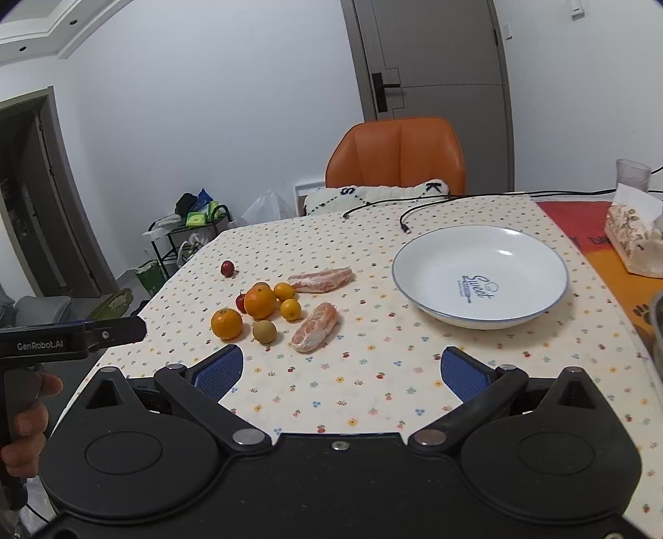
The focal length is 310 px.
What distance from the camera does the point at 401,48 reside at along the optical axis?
1.349m

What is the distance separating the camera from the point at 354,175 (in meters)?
1.001

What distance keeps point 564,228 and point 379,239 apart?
1.085 feet

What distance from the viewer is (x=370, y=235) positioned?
0.527 metres

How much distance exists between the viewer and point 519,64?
3.706ft

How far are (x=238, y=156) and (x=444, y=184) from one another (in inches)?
57.25

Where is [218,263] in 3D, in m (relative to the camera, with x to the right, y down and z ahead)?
(-0.228, -0.020, 0.549)

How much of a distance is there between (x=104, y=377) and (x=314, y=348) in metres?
0.250

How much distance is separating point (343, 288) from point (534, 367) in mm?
250

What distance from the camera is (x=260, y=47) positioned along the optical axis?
4.666 feet

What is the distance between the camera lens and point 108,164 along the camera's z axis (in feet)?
6.176

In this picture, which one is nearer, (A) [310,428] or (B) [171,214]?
(A) [310,428]

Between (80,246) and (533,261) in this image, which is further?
(80,246)

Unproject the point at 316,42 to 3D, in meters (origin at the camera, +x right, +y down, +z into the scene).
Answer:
(-0.140, -1.311, 1.389)

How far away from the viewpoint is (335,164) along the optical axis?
3.269 ft

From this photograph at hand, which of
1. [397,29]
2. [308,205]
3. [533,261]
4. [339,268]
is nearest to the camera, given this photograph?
[533,261]

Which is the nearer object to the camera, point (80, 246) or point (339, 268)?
point (339, 268)

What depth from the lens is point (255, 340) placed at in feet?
1.118

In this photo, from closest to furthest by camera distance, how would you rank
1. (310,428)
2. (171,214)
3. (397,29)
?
(310,428) < (397,29) < (171,214)

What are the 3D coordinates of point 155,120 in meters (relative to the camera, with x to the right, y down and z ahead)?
(-1.301, -1.076, 1.690)

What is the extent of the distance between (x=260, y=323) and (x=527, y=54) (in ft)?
5.400

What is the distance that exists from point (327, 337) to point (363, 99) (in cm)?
161.1

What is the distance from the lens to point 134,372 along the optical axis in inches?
12.47
